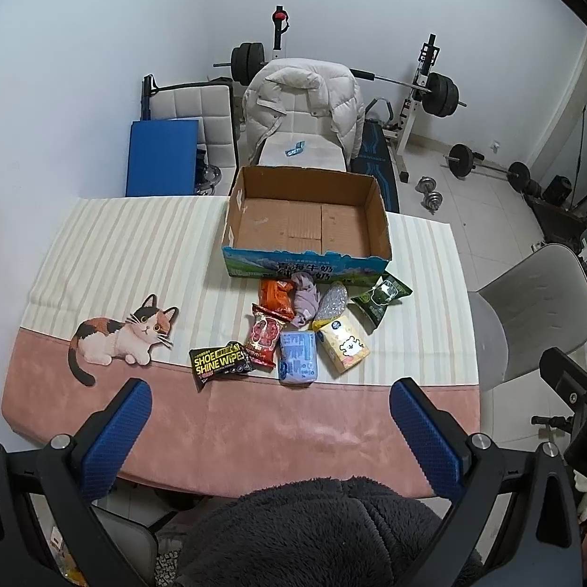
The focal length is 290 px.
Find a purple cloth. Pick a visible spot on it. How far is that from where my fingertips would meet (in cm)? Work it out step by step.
Where the fingertips would meet: at (268, 370), depth ≈ 13.1 cm
Purple cloth: at (306, 299), depth ≈ 58.9 cm
Ahead = object depth - fingertip depth = 58.9 - 13.1 = 45.8 cm
Right of the fingertips ≈ 7.8 cm
Down from the fingertips ≈ -2.6 cm
Distance = √(ahead² + right² + down²) = √(45.8² + 7.8² + (-2.6)²) = 46.5 cm
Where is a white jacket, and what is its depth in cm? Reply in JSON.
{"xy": [345, 97], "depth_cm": 116.0}
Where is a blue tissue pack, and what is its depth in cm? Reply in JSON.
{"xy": [297, 357], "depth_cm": 53.5}
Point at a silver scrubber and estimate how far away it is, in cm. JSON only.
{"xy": [333, 299], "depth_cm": 59.0}
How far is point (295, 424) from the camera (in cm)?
50.3
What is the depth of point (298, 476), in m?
0.46
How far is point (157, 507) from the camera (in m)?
0.92
